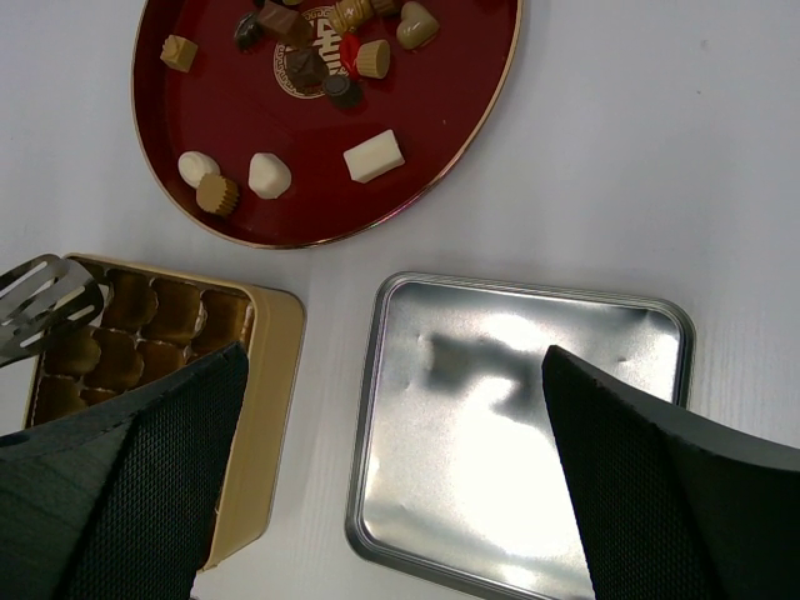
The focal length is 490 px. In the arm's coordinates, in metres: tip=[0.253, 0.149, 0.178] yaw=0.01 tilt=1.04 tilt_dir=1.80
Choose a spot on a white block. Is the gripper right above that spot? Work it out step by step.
White block: at (379, 155)
Going straight down, the gripper lands at: (489, 360)
Offset right in the image ≈ -0.064 m
Offset up in the image ≈ 0.131 m
Image right, in the arm's axes = (cos(yaw), sin(yaw)) = (cos(0.01), sin(0.01)) = (1.000, 0.010)
Image up, in the arm's axes = (-sin(yaw), cos(yaw)) = (-0.010, 1.000)
Move = offset right · image right + offset up · image up = -0.064 · (1.000, 0.010) + 0.131 · (-0.010, 1.000) = (-0.065, 0.130) m
Target = tip + move = (0.253, 0.149) + (-0.065, 0.130) = (0.188, 0.279) m
Distance to move = √((-0.065)² + 0.130²) = 0.145 m
Lined up (within 0.02 m)? 0.145 ≥ 0.02, so no
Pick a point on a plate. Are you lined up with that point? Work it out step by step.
Plate: at (231, 109)
Going straight down, the gripper lands at: (489, 360)
Offset right in the image ≈ -0.195 m
Offset up in the image ≈ 0.193 m
Image right, in the arm's axes = (cos(yaw), sin(yaw)) = (cos(0.01), sin(0.01)) = (1.000, 0.010)
Image up, in the arm's axes = (-sin(yaw), cos(yaw)) = (-0.010, 1.000)
Move = offset right · image right + offset up · image up = -0.195 · (1.000, 0.010) + 0.193 · (-0.010, 1.000) = (-0.197, 0.191) m
Target = tip + move = (0.253, 0.149) + (-0.197, 0.191) = (0.056, 0.340) m
Distance to move = √((-0.197)² + 0.191²) = 0.274 m
Lined up (within 0.02 m)? 0.274 ≥ 0.02, so no
